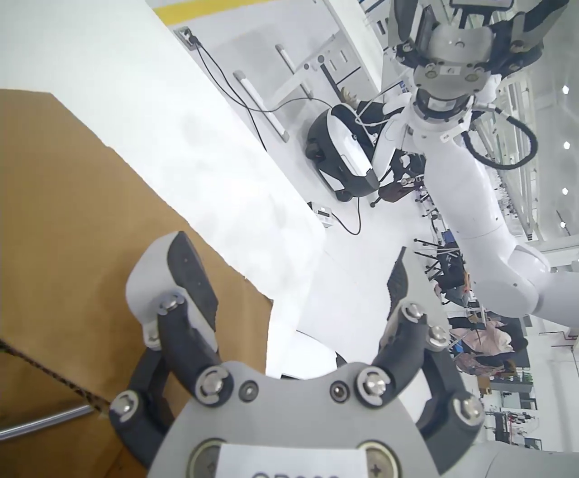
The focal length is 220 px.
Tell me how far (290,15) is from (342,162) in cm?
179.3

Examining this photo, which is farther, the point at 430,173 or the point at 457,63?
the point at 430,173

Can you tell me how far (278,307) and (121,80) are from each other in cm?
37.3

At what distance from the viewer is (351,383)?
0.190 ft

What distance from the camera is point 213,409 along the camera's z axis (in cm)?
5.4

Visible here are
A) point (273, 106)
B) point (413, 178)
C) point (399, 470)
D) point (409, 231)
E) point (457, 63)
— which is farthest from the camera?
point (409, 231)

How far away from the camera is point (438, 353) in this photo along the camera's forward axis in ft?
0.254

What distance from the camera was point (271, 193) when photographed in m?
0.404

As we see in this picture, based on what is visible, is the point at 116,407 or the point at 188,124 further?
the point at 188,124

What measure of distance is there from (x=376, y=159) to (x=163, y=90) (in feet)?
5.251

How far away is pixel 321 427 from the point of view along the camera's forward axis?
0.166 ft

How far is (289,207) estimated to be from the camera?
433 mm

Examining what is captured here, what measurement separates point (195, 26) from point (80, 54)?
1.437m

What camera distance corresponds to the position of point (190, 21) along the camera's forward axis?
1143mm

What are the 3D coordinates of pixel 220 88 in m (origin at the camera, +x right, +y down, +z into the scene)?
(-0.417, -0.860, 1.201)

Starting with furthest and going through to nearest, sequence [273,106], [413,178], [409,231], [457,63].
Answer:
[409,231] → [413,178] → [273,106] → [457,63]

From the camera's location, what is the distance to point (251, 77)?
1.408 m

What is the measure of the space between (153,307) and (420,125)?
356 mm

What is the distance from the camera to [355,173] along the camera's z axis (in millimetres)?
1511

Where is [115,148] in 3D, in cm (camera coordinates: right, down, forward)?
(-19.4, -9.9, 22.6)

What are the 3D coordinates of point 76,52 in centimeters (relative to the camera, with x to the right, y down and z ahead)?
(-23.7, -20.3, 20.7)

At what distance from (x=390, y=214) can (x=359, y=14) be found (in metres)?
1.862

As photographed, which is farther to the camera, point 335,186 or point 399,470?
point 335,186
